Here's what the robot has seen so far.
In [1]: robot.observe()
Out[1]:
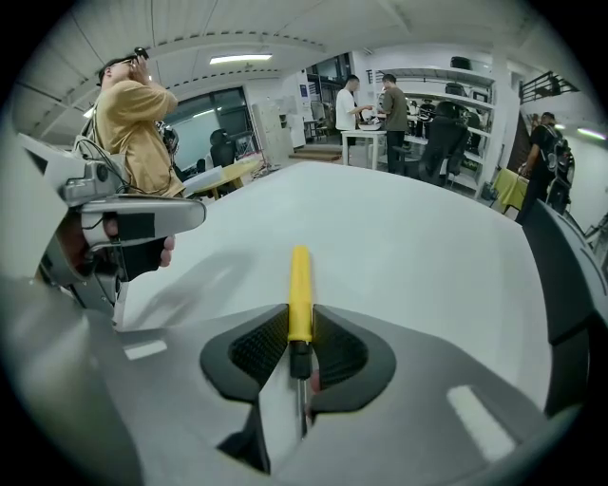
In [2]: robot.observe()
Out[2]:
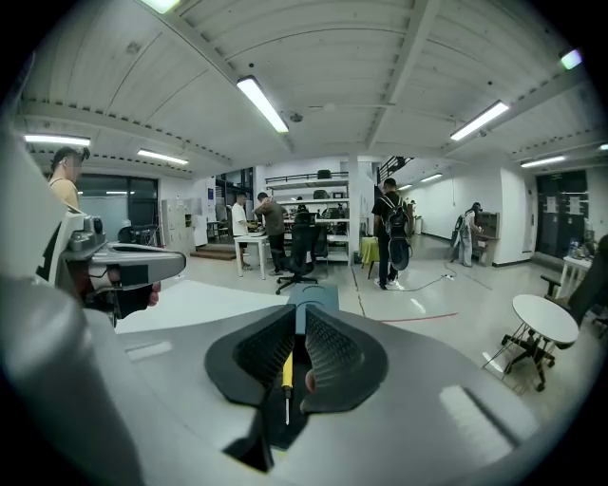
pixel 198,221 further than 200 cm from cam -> Yes.
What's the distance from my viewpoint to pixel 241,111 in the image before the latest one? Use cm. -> 329.7
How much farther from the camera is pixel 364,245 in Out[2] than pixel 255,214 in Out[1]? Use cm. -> 220.3
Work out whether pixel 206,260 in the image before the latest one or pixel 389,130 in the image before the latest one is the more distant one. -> pixel 389,130 in the image before the latest one
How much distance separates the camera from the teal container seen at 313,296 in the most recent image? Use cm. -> 41.9
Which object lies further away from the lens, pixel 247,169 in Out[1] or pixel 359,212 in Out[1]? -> pixel 247,169 in Out[1]
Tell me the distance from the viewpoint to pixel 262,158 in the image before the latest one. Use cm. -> 369.0
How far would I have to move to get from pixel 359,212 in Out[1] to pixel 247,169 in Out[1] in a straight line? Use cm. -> 100.5
